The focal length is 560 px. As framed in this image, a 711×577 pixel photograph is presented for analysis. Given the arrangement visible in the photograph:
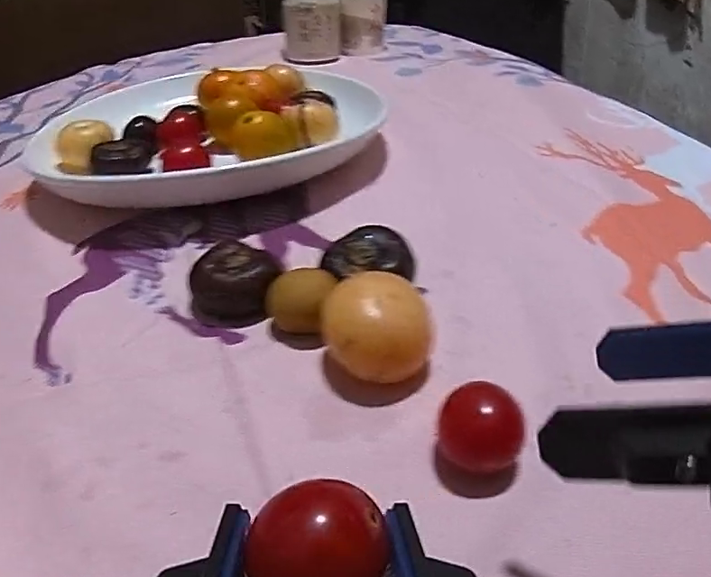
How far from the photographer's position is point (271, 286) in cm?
22.7

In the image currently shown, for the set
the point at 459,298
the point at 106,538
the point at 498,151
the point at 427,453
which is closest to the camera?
the point at 106,538

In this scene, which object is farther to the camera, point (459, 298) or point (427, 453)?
point (459, 298)

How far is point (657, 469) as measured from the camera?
0.10 m

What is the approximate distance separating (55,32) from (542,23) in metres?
1.45

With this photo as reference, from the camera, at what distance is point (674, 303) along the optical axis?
25.4cm

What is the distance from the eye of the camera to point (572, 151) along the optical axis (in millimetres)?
408

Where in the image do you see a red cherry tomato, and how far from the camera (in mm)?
(316, 546), 94 mm

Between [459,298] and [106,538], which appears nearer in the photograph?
[106,538]

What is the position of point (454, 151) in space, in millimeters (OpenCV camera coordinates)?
(72, -101, 394)

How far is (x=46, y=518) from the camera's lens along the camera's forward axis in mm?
150

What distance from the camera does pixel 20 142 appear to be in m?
0.44

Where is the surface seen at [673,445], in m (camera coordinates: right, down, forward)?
(0.067, 0.030, 0.099)

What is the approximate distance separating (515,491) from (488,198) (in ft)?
0.68

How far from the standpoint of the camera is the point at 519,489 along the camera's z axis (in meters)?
0.17

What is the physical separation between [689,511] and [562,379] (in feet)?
0.24

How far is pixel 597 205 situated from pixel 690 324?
196 millimetres

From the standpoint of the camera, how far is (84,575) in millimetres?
135
